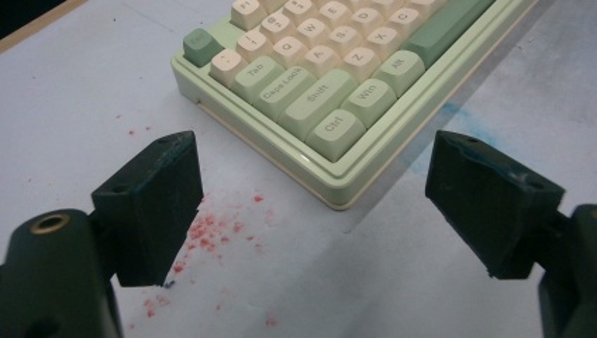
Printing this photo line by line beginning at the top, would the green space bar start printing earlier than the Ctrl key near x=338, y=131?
yes
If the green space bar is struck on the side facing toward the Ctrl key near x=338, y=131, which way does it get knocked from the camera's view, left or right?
right
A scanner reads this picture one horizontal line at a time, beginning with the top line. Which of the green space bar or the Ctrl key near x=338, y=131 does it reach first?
the green space bar
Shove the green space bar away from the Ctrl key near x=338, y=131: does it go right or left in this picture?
right
